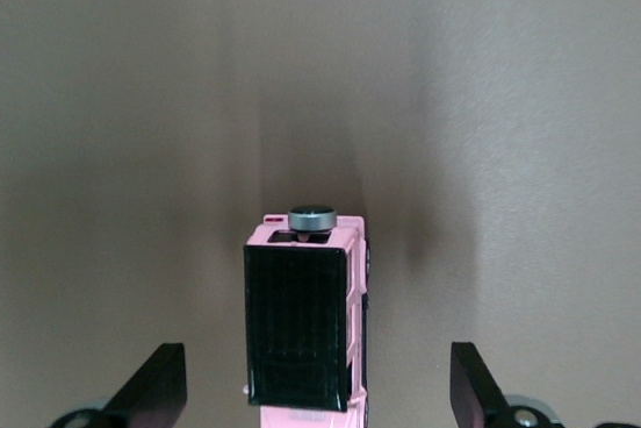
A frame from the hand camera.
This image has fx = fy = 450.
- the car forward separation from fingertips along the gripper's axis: 1.8 centimetres
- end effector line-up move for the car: 0.6 centimetres to the left, then 3.1 centimetres up
